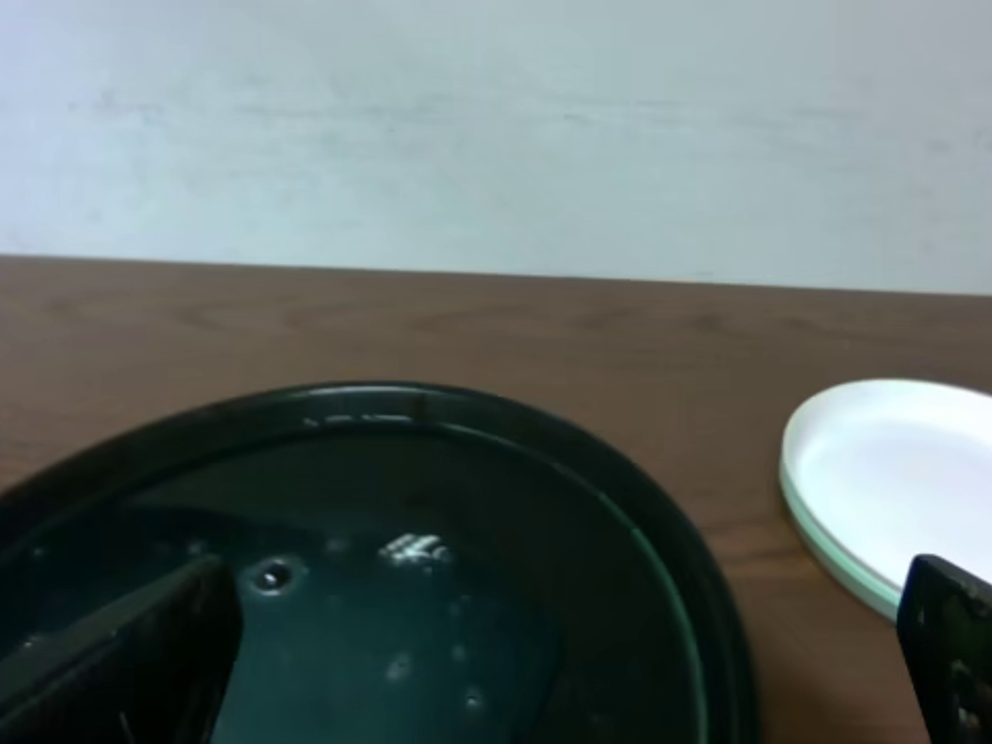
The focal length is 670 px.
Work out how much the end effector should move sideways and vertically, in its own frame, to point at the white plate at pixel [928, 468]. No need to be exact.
21 cm to the right, 14 cm down
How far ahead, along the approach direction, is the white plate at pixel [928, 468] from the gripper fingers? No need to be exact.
25 cm
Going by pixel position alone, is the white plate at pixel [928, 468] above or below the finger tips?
Above
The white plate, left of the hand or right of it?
Right
